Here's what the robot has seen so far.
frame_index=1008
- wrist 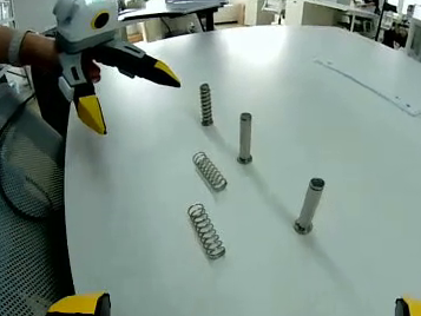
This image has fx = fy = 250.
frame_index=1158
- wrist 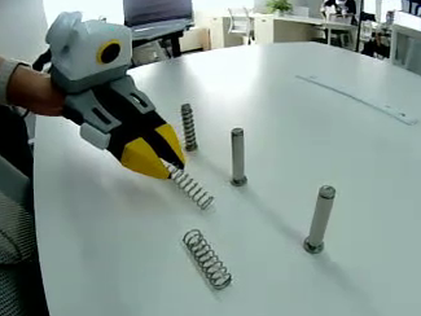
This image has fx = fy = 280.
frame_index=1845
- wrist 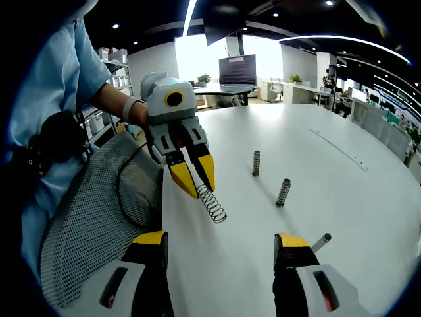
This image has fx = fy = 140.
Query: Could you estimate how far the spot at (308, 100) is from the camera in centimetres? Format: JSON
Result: {"estimate_cm": 297.8}
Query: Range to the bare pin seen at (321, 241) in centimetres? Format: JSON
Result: {"estimate_cm": 12.3}
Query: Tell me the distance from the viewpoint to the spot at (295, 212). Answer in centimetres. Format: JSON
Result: {"estimate_cm": 21.4}
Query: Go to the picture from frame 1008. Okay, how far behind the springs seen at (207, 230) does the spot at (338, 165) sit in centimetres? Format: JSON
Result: {"estimate_cm": 6.0}
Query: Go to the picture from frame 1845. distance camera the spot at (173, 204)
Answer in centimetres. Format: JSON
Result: {"estimate_cm": 26.0}
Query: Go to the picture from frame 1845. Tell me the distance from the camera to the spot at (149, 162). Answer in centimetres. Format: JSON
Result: {"estimate_cm": 33.8}
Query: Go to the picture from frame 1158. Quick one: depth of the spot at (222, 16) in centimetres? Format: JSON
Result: {"estimate_cm": 415.0}
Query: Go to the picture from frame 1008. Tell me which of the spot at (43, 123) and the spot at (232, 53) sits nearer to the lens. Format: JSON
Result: {"estimate": "spot at (43, 123)"}
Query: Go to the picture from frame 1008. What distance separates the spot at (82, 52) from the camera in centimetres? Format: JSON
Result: {"estimate_cm": 27.8}
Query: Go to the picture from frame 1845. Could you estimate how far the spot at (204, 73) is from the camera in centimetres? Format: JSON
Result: {"estimate_cm": 348.7}
